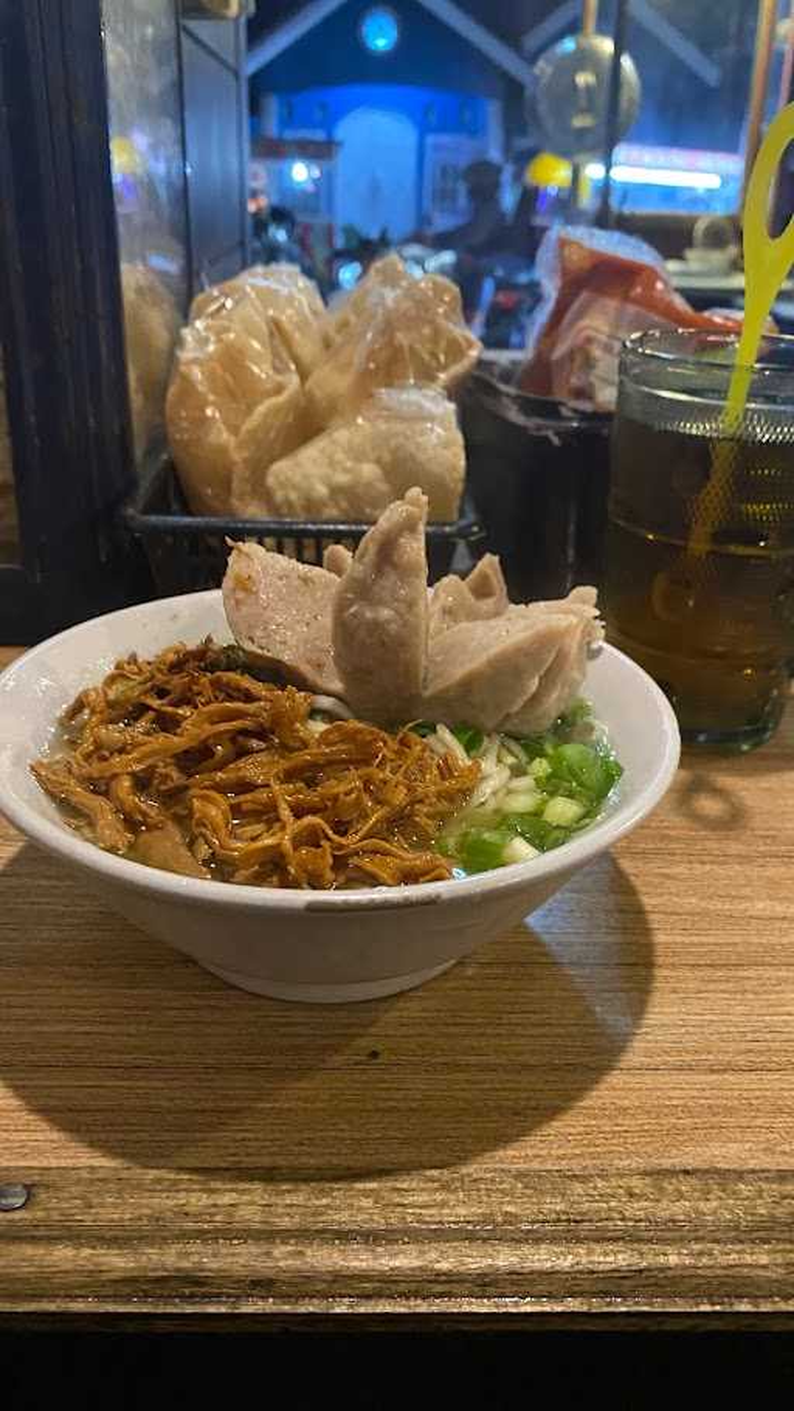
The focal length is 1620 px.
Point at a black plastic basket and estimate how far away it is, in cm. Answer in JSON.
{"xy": [207, 535], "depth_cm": 72.3}
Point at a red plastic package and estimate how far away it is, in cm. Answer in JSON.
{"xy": [599, 312], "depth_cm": 78.1}
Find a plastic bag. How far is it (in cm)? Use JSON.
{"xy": [231, 402], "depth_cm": 76.4}
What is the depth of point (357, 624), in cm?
57.3
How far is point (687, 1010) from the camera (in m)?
0.550
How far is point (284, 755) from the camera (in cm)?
56.6
